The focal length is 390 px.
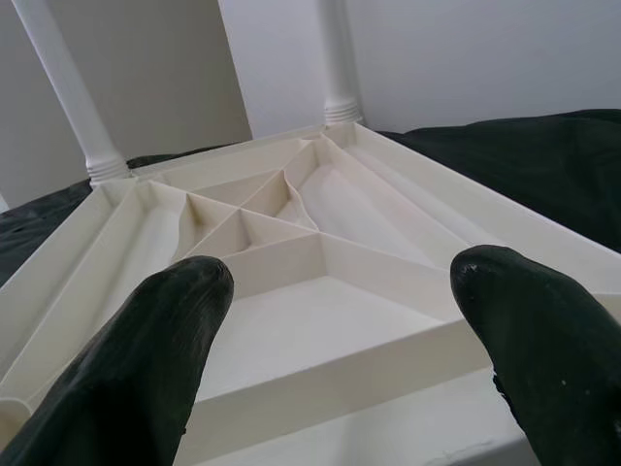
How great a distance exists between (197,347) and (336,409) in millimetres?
84

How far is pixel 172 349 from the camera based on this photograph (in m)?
0.069

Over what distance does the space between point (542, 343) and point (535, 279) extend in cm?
1.2

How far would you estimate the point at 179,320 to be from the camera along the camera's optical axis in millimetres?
71

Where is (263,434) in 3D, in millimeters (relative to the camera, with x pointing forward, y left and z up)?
(141, 17, -75)

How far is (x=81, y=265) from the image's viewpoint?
24.9 cm

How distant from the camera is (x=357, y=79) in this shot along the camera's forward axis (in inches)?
20.12

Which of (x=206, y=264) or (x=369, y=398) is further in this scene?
(x=369, y=398)

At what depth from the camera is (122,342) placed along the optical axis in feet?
0.205

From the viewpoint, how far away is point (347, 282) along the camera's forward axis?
0.725 feet

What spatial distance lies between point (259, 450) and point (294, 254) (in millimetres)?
107

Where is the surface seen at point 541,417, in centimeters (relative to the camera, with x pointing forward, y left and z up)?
(6.9, -4.2, -3.4)

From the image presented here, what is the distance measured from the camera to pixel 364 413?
0.478 feet

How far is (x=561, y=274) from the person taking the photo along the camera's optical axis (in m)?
0.079

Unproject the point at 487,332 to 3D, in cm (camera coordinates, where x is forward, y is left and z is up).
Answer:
(8.8, -4.1, -2.4)

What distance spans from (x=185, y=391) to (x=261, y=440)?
0.079 metres

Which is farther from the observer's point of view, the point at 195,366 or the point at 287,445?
the point at 287,445

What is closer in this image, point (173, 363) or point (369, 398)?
point (173, 363)

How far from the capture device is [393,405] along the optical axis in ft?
0.474
